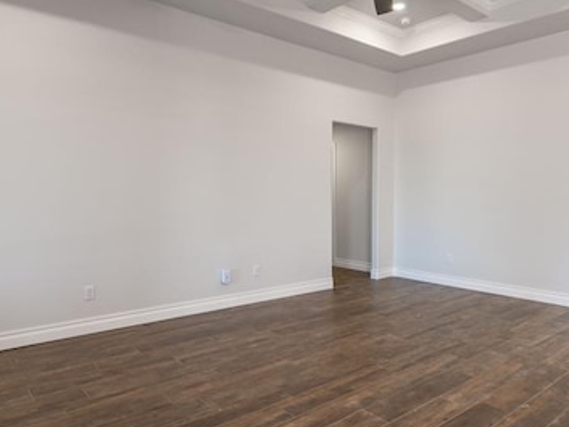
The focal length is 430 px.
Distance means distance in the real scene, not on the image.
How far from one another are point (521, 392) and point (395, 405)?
0.84m

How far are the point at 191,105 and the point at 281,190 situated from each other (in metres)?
1.40

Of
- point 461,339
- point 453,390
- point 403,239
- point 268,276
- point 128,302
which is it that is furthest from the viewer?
point 403,239

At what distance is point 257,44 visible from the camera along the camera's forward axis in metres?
5.04

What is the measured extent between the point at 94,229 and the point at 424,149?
4256 millimetres

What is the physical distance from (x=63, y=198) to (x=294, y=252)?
2.51 meters

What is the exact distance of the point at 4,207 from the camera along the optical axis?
3.80m

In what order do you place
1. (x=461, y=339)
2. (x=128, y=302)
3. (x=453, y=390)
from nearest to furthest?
1. (x=453, y=390)
2. (x=461, y=339)
3. (x=128, y=302)

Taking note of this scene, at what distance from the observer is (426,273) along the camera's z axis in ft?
19.6

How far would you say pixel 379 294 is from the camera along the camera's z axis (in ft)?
17.4

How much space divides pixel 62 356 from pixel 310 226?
2.98 m

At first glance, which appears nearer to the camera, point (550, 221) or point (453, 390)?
point (453, 390)

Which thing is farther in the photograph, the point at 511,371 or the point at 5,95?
the point at 5,95

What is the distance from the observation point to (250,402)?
2.67m

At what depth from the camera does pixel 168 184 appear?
452cm

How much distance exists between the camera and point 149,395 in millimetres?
2844

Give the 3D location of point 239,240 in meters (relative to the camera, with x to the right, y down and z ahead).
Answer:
(-0.46, 0.32, 4.99)

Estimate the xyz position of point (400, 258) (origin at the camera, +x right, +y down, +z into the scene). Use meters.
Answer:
(1.83, 0.71, 6.40)

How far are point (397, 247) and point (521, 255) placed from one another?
1965 millimetres

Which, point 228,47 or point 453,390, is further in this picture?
point 228,47

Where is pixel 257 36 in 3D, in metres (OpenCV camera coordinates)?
(-0.26, -2.00, 5.03)

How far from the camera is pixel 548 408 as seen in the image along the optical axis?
2.29 meters

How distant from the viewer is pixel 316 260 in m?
5.60
